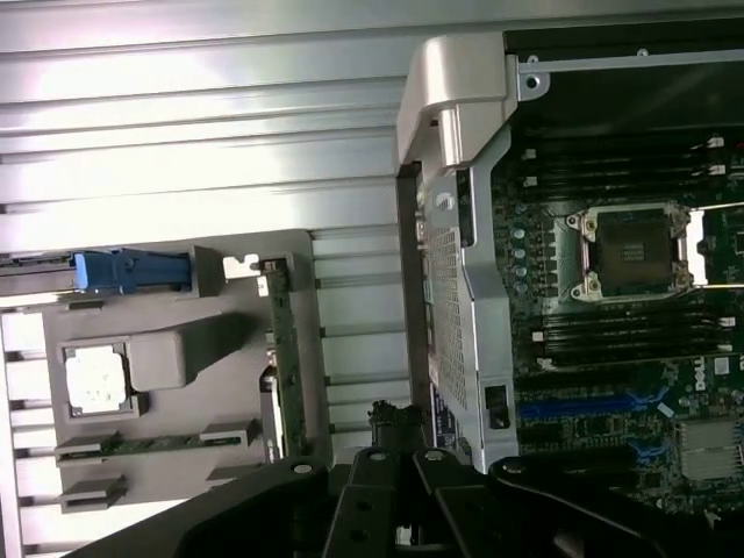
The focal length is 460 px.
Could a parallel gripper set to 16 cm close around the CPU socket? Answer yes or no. yes
